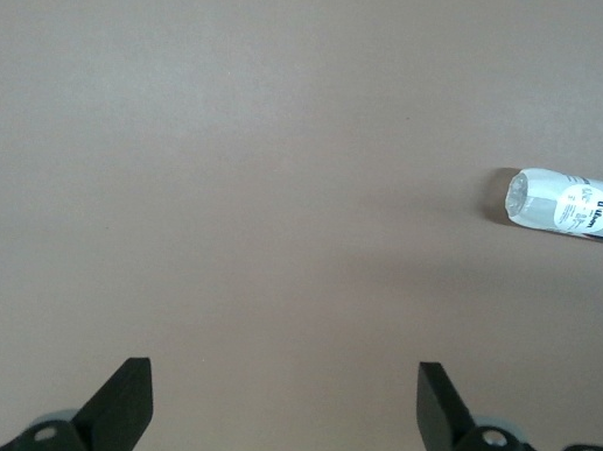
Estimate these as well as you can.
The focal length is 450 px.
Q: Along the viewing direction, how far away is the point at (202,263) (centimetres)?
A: Approximately 64.5 cm
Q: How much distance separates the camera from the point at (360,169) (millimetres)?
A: Approximately 610 mm
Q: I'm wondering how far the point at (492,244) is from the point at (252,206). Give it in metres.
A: Approximately 0.338 m
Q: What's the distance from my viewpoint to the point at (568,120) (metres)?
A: Approximately 0.587 m
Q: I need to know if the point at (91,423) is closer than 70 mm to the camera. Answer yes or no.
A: No
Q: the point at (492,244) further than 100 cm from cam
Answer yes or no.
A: No
